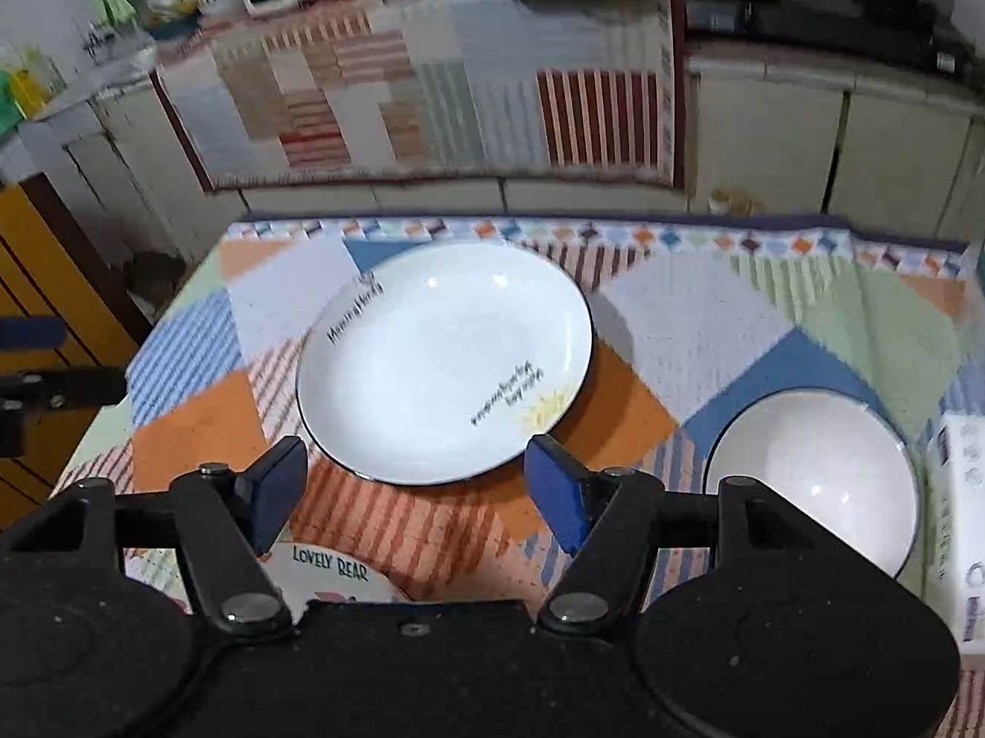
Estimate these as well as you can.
Any idea how wide the white plate at (453, 352) is? Use a full sentence. -> The estimated width of the white plate at (453, 352) is 201 mm.
How far is the white plate at (453, 352) to the patchwork patterned cloth at (432, 73)? Use a full sentence. -> The real-world distance between the white plate at (453, 352) and the patchwork patterned cloth at (432, 73) is approximately 938 mm.
